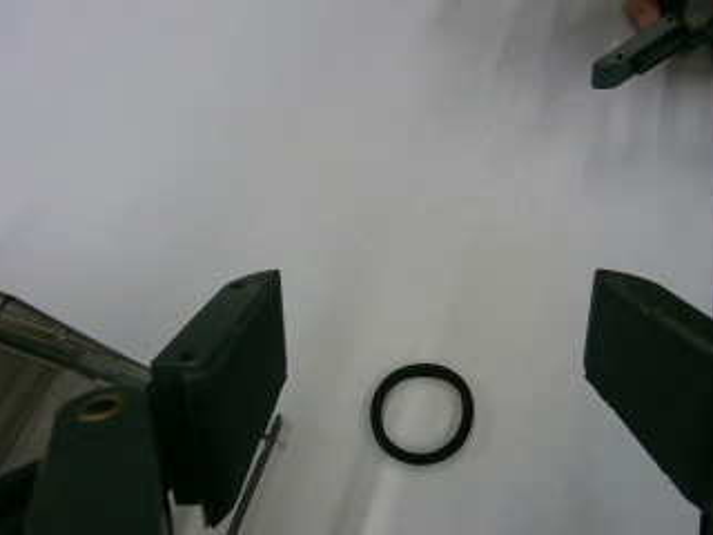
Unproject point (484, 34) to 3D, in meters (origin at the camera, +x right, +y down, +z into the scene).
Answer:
(0.087, -0.157, 0.318)

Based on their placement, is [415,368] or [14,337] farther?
[415,368]

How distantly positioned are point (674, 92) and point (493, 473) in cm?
26.1

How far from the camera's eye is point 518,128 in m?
0.283

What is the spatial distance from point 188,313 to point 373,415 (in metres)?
0.104

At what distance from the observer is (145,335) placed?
0.241m

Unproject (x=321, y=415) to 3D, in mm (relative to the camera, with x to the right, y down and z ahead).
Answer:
(-15, 67, 219)

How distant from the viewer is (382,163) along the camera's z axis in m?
0.277

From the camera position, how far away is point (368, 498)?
0.668 feet

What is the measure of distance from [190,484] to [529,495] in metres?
0.173

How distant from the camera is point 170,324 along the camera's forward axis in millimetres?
242

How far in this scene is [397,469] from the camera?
0.208m

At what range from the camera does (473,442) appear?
0.210m

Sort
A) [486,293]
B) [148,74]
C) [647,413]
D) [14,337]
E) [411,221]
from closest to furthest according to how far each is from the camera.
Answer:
[647,413] < [14,337] < [486,293] < [411,221] < [148,74]

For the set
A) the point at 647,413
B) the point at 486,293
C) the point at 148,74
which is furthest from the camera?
the point at 148,74

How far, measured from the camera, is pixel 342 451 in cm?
21.2

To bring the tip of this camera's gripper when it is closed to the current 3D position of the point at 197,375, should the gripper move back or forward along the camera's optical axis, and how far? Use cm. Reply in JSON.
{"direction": "back", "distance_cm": 4.4}

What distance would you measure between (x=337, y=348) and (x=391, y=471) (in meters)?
0.060

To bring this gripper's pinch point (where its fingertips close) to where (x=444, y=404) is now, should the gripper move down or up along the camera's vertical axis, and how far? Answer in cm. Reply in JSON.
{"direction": "down", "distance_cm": 5.5}

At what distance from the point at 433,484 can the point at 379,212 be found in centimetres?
13.7

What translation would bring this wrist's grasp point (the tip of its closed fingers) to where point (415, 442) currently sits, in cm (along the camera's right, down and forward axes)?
(0.7, 7.0, 9.9)

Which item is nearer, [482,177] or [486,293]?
[486,293]

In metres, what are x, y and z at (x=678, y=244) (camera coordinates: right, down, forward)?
(0.173, -0.013, 0.245)

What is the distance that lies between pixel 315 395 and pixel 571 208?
169 mm

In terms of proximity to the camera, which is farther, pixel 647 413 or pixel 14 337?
pixel 14 337

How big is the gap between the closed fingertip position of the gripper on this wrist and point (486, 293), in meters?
0.136

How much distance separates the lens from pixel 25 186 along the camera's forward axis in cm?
28.2
